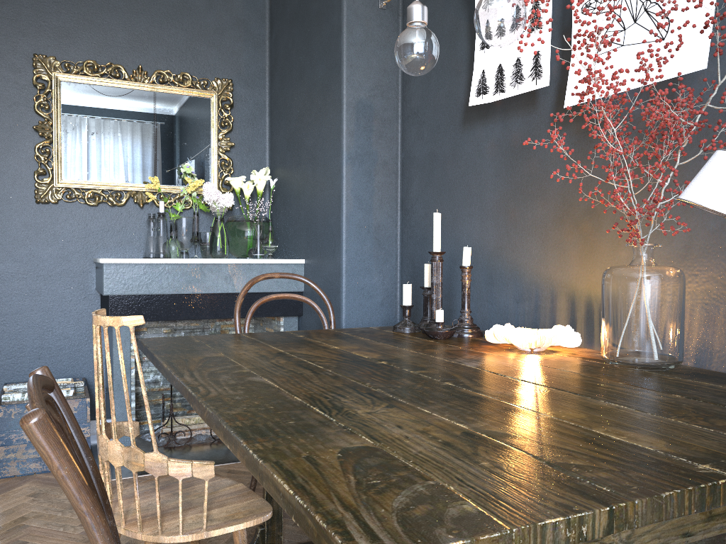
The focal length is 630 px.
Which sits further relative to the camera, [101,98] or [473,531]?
[101,98]

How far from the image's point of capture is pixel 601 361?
155 cm

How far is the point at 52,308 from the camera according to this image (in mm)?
3350

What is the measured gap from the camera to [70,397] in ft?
9.59

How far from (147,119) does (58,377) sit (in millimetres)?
1493

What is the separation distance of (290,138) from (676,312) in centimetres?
252

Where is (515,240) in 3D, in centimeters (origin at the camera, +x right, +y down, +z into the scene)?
(55, -15, 224)

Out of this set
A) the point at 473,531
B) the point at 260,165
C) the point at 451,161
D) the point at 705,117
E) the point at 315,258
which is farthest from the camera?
the point at 260,165

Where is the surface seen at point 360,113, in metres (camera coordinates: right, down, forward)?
(-0.01, -0.77, 2.89)

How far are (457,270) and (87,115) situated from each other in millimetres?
2198

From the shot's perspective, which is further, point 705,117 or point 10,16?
point 10,16

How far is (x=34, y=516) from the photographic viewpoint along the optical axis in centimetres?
236

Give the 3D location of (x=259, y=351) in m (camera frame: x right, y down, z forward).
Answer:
(-0.28, 0.19, 1.69)

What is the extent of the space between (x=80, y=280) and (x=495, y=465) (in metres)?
3.14

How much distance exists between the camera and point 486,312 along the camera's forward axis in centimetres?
240

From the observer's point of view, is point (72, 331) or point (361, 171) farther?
point (72, 331)

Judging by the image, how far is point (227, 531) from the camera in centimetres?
141

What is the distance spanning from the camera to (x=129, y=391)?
3.01 metres

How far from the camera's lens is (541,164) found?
6.96 ft

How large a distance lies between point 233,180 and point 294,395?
8.56 ft

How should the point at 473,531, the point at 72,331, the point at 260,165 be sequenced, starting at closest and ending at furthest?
1. the point at 473,531
2. the point at 72,331
3. the point at 260,165

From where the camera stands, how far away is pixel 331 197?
2.98m

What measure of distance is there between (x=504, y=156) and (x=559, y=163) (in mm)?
289
